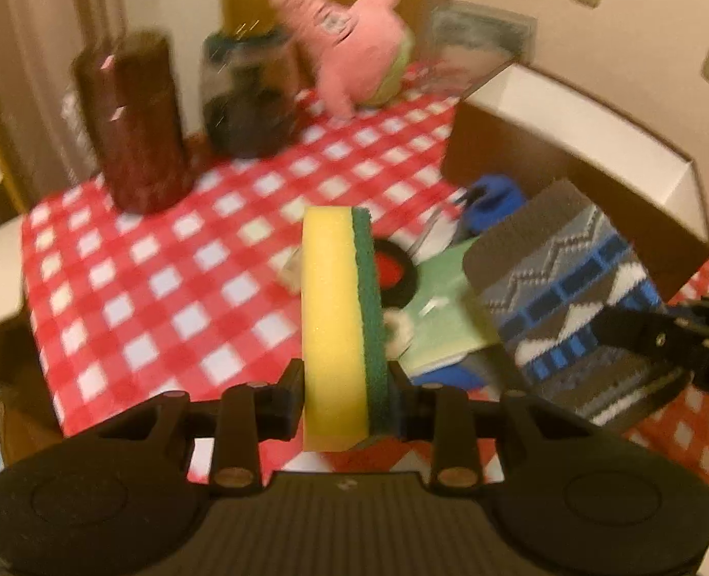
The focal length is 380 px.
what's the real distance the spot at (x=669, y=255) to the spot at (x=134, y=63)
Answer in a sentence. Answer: The spot at (x=669, y=255) and the spot at (x=134, y=63) sit about 58.0 centimetres from each other.
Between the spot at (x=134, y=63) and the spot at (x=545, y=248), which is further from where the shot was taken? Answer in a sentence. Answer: Between the spot at (x=545, y=248) and the spot at (x=134, y=63), the object deeper in the scene is the spot at (x=134, y=63).
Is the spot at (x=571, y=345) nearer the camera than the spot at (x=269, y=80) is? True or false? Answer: True
